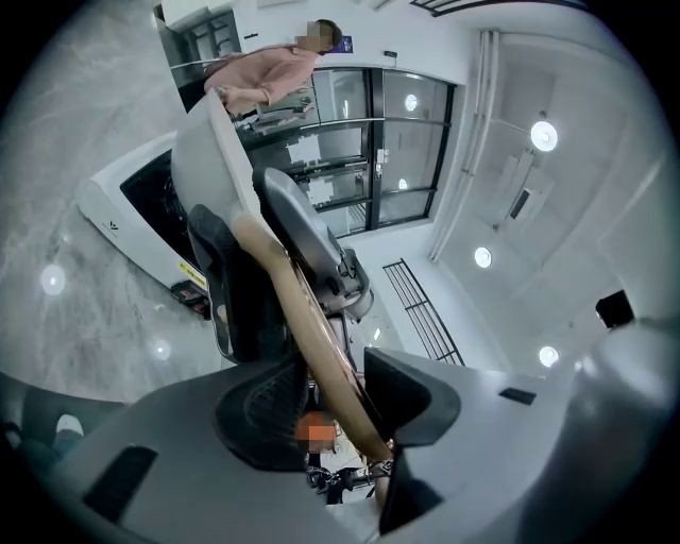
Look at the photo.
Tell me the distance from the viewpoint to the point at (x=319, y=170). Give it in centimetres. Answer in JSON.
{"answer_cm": 251.6}
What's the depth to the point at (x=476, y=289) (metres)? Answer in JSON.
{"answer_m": 2.964}
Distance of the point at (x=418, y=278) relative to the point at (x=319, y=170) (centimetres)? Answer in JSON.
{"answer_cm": 326.7}
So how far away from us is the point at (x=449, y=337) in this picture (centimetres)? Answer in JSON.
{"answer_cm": 286.4}
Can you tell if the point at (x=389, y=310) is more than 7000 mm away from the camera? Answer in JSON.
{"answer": false}
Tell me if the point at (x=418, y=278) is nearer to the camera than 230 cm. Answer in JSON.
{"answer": false}
